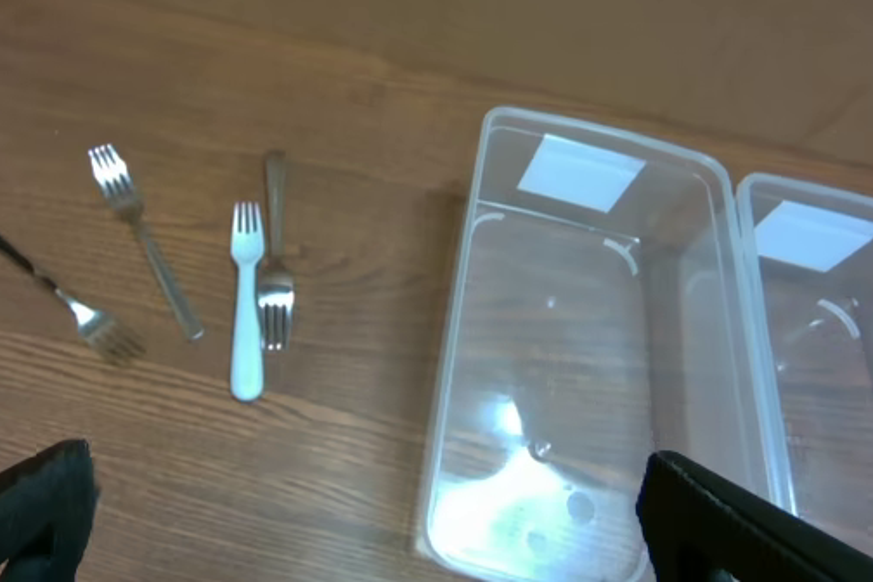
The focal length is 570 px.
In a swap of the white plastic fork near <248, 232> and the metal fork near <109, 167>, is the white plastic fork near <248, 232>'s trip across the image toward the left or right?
Left
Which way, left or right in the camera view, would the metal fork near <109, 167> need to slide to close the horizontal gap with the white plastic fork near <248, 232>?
Right
